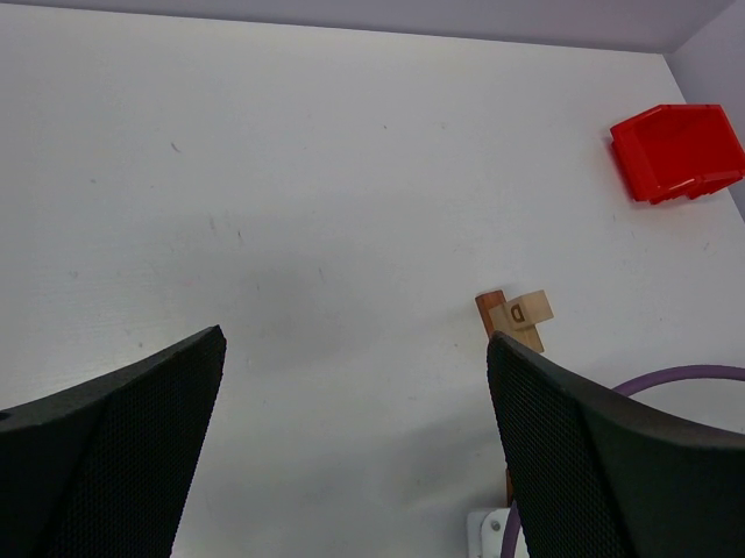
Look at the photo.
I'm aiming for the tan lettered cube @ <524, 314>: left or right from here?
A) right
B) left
A) right

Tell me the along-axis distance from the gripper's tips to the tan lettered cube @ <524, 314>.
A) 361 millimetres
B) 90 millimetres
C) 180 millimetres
C) 180 millimetres

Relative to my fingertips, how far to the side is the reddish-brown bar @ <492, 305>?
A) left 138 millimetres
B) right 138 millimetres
B) right 138 millimetres

